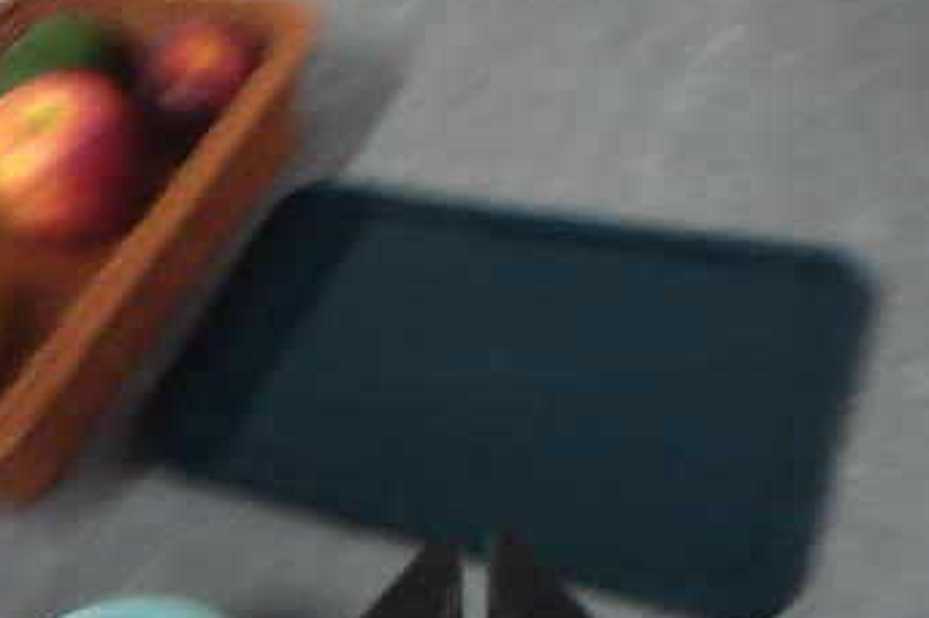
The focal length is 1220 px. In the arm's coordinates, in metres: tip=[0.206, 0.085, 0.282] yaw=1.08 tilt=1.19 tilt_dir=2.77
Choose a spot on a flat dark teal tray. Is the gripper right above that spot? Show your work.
Flat dark teal tray: at (526, 380)
Going straight down, the gripper lands: below the image
Error right in the image ≈ -0.045 m
Error up in the image ≈ 0.242 m
Image right, in the arm's axes = (cos(yaw), sin(yaw)) = (cos(1.08), sin(1.08)) = (0.471, 0.882)
Image up, in the arm's axes = (-sin(yaw), cos(yaw)) = (-0.882, 0.471)
Move = error right * image right + error up * image up = -0.045 * (0.471, 0.882) + 0.242 * (-0.882, 0.471) = (-0.235, 0.074) m
Target = tip + move = (0.206, 0.085) + (-0.235, 0.074) = (-0.029, 0.159) m
Length of the move = sqrt((-0.235)^2 + 0.074^2) = 0.246 m
Lined up (within 0.02 m)? 0.246 >= 0.02, so no
